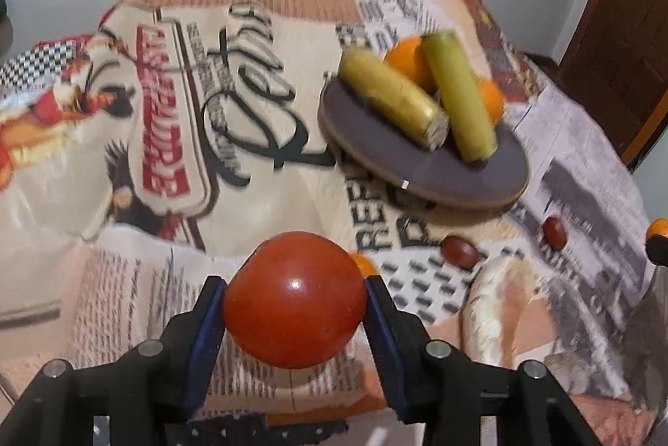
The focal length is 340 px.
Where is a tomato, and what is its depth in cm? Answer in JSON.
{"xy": [293, 300], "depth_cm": 9.5}
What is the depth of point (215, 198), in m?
0.23
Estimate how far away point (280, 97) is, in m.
0.30
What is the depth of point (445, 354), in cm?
7.2
